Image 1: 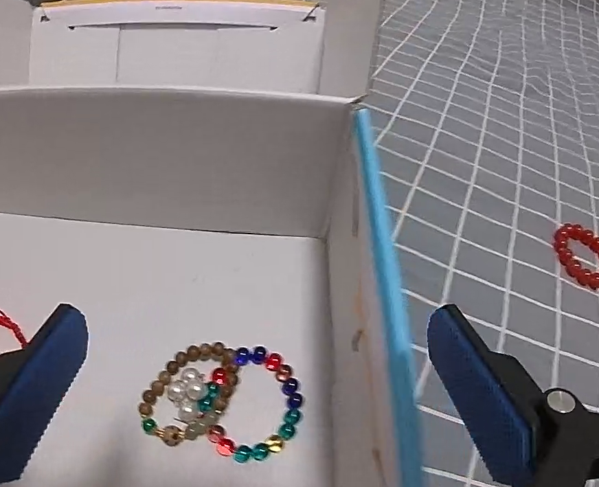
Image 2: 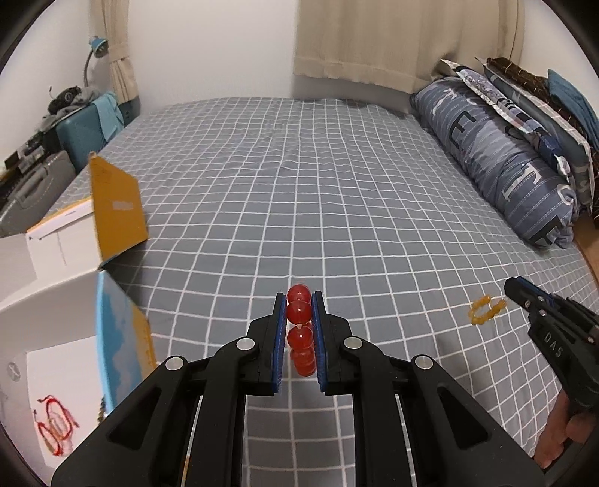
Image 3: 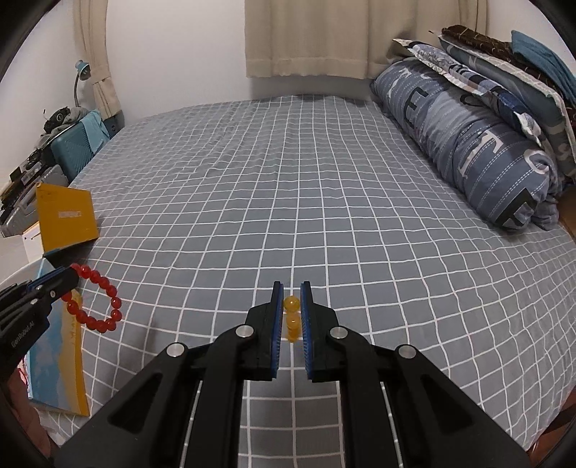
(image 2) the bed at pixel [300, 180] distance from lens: 53 centimetres
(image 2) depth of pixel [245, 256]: 35 centimetres
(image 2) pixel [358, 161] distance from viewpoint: 63 centimetres
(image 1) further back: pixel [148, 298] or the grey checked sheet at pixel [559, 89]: the grey checked sheet at pixel [559, 89]
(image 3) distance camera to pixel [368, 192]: 47 centimetres
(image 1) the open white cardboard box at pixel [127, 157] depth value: 25 centimetres
